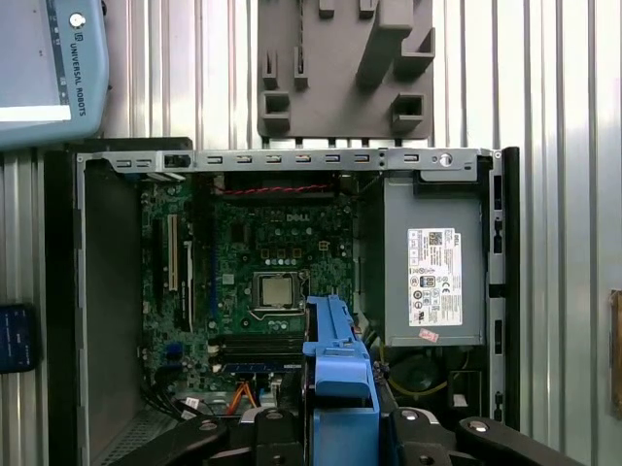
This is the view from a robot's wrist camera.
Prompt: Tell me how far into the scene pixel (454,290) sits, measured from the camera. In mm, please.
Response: Roughly 305 mm.

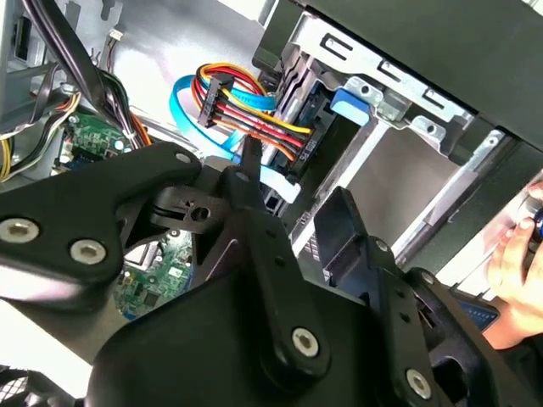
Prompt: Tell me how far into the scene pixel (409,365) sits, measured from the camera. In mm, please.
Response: Roughly 74 mm.

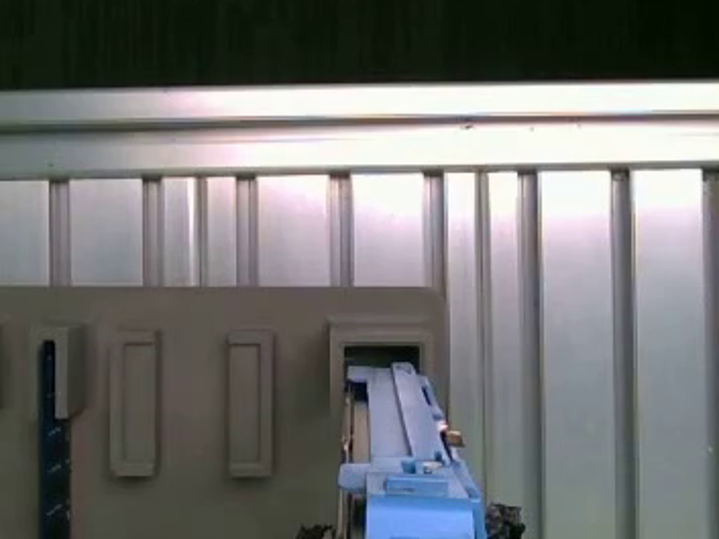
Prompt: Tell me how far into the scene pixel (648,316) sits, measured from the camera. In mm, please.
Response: Roughly 345 mm.

